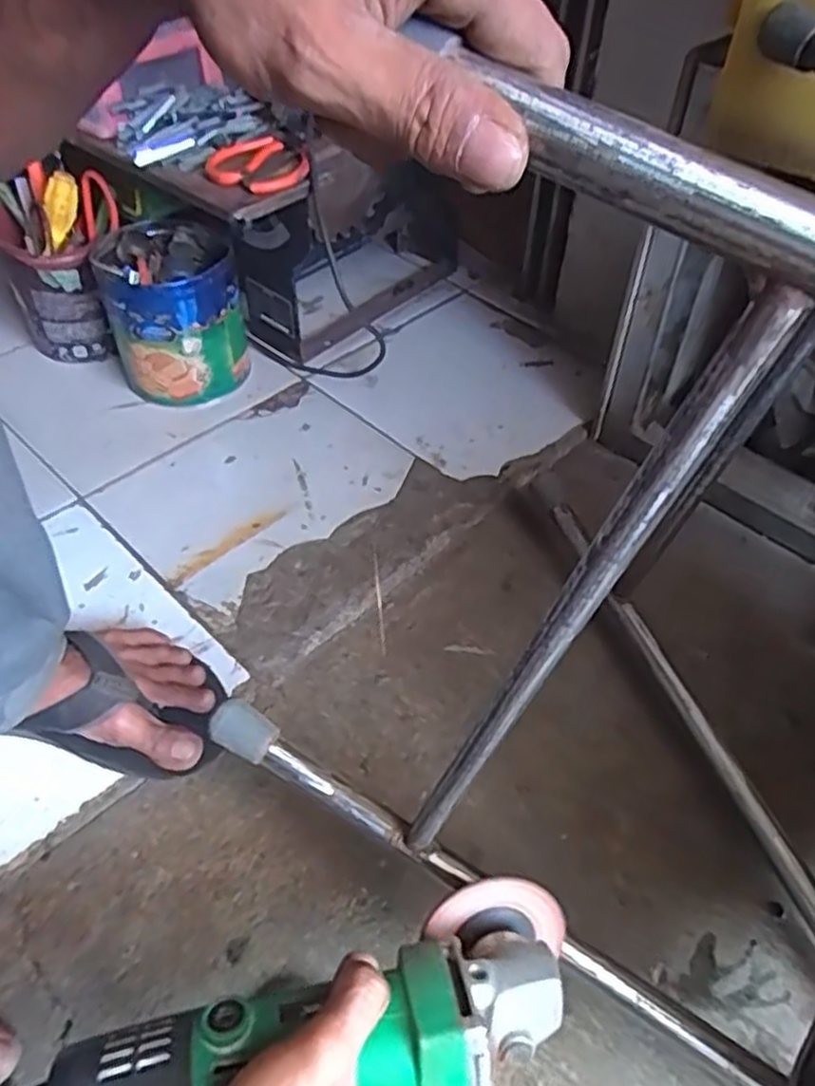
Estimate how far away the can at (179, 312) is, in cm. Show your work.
Opposite edges: (154, 221), (191, 405)
Physical span ≈ 21.7 cm
Span in pixels = √((191 - 154)² + (405 - 221)²) = 188 px
Focal length ≈ 750 px
Distance from the camera = focal length · physical span / span in pixels = 750 · 21.7 / 188 = 86.6 cm
